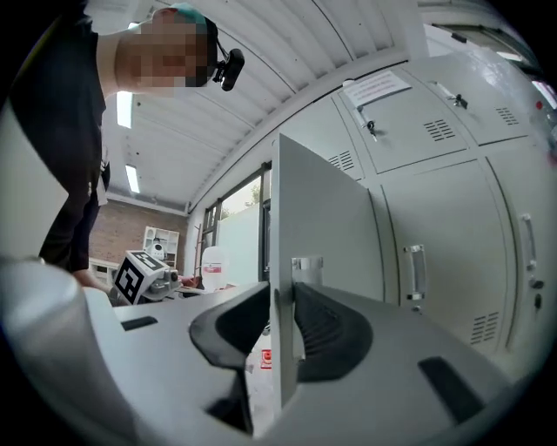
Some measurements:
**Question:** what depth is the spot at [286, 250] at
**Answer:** 4.6 inches

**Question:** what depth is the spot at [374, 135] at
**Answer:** 10.9 inches

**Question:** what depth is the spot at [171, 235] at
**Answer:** 132.2 inches

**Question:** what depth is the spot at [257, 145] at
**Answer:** 67.3 inches

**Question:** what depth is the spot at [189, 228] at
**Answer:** 145.8 inches

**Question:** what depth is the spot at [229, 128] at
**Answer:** 63.0 inches

